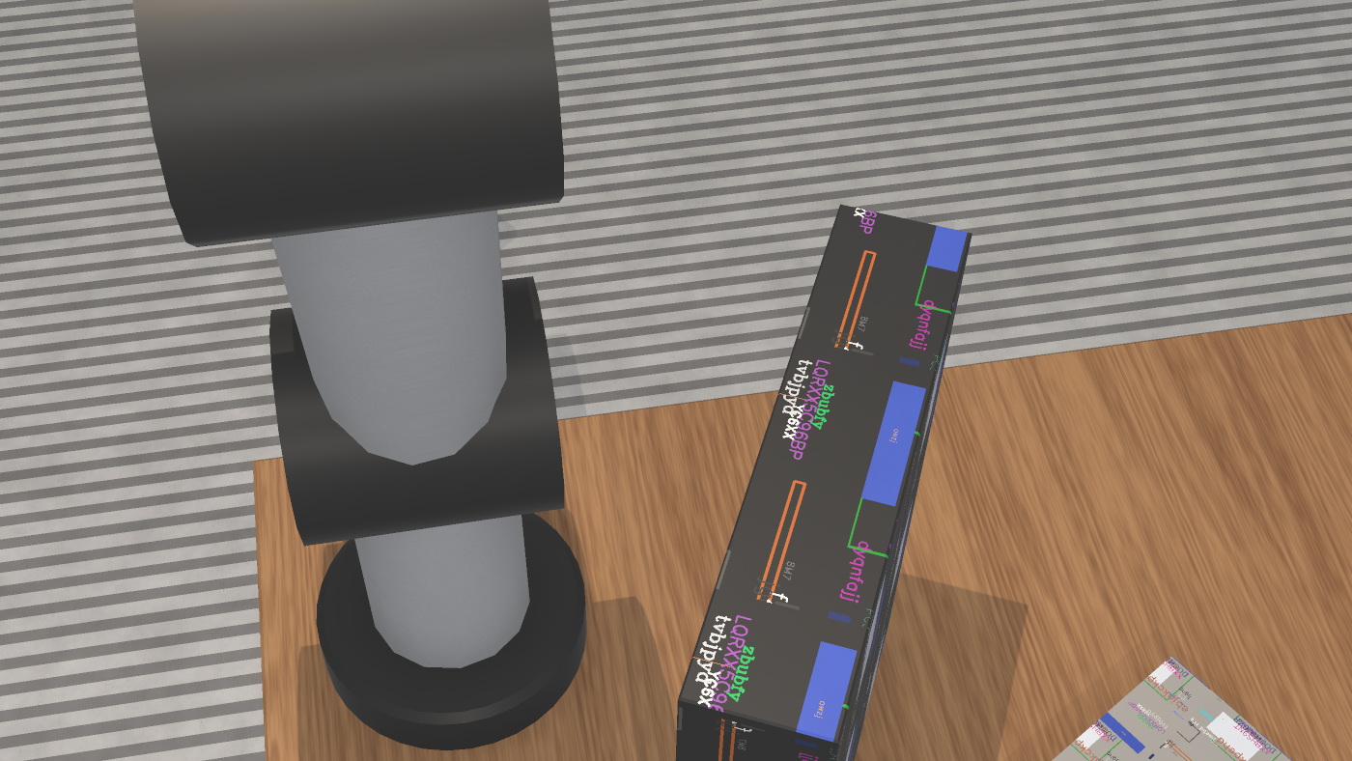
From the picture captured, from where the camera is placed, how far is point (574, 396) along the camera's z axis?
75.66 inches

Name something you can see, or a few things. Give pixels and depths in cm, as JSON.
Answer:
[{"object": "box", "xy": [828, 503], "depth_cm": 60.5}]

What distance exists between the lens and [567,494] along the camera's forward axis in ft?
3.16

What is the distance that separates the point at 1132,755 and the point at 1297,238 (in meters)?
1.38

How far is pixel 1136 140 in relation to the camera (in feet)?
7.14

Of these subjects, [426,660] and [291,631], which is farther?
[291,631]

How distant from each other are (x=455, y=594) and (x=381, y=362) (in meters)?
0.21

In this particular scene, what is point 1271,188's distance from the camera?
6.987 ft

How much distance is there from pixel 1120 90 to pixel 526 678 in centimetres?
159.5

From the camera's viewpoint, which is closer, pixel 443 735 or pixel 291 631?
pixel 443 735

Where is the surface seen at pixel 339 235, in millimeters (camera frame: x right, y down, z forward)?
(-104, -45, 550)

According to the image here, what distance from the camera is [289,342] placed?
71.7cm

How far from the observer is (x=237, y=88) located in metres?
0.48

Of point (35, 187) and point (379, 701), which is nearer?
point (379, 701)

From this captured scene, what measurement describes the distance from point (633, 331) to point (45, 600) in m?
0.67

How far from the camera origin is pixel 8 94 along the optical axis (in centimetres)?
219.8

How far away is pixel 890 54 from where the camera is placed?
7.435 feet

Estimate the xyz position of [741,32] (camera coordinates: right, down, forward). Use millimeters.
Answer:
(84, -447, 2288)
